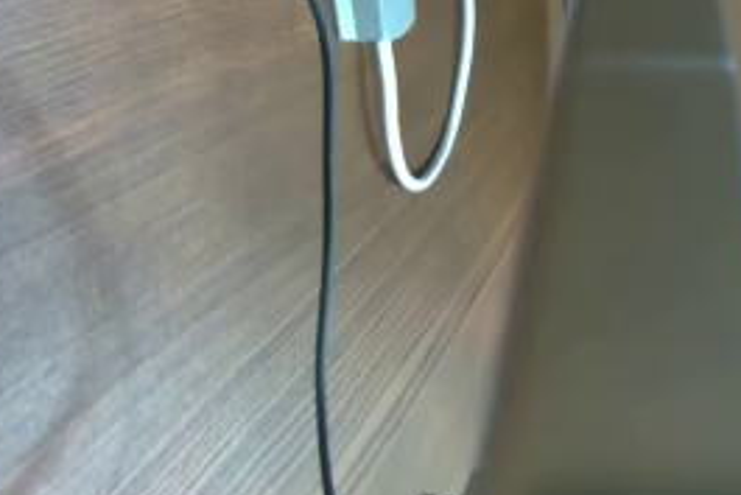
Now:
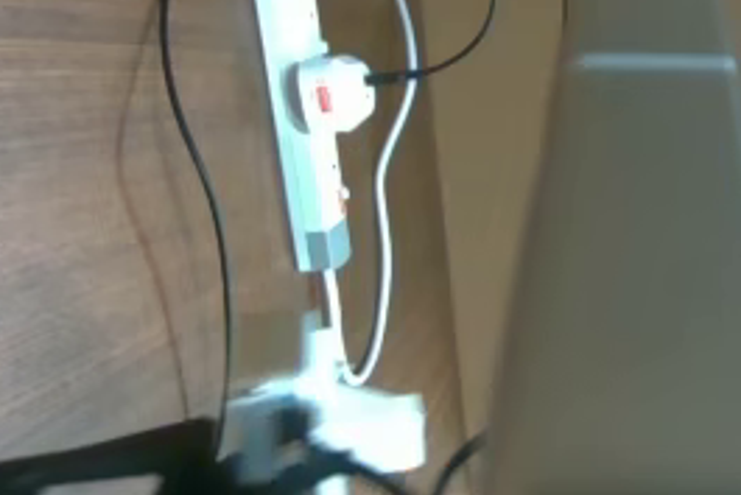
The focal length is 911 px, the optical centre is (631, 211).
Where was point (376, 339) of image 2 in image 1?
[448, 133]
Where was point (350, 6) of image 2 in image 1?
out of view
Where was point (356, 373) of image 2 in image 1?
[418, 175]
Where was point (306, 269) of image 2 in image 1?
[350, 38]
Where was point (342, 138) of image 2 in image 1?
out of view
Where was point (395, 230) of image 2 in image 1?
out of view
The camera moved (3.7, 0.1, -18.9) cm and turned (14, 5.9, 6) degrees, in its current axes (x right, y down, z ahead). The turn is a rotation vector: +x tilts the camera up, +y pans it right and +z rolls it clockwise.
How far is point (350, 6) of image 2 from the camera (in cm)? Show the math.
Match in image 1: out of view, so can't triangulate
Depth by eye ≈ 77.9 cm
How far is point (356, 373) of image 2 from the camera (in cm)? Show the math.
Match in image 1: (418, 175)
Lens distortion: small
Without the rotation = (418, 175) rotated by (-14, -5.9, -6) degrees = (319, 432)
Shift in y = 432 − 373 = 59 px
Pixels from centre = 432 − 211 = 221 px
Depth = (focal length × move down − pixels from centre × move ahead) ÷ shift = (911 × 0.1 − 221 × (-18.9)) ÷ 59 = (91.1 − (-4176.9)) ÷ 59 = 4268 ÷ 59 = 72.3 cm
